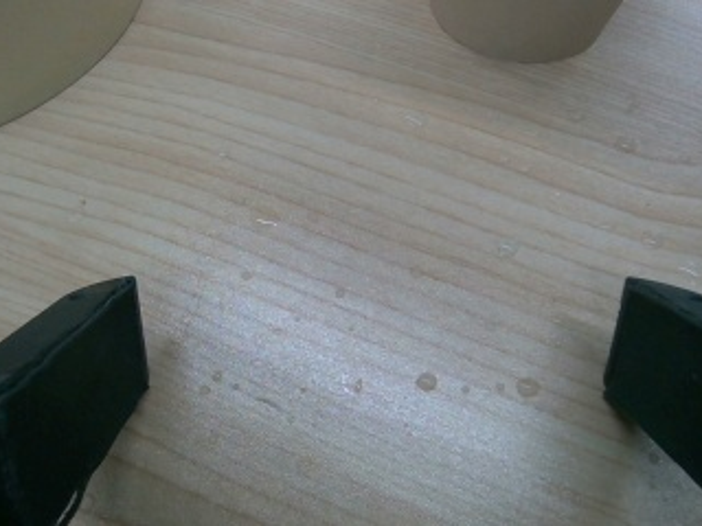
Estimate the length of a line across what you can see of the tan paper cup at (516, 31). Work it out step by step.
Physical span ≈ 4.2 cm
Opposite edges: (446, 31), (599, 31)
Span in pixels = 599 - 446 = 153 px
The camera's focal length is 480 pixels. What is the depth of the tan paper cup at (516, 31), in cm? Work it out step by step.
Distance = focal length · physical span / span in pixels = 480 · 4.2 / 153 = 13.2 cm
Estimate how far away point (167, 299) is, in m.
0.107
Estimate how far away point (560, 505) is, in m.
0.089
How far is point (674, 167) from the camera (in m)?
0.121
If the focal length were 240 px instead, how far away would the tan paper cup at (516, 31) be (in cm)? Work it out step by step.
Distance = focal length · physical span / span in pixels = 240 · 4.2 / 153 = 6.6 cm
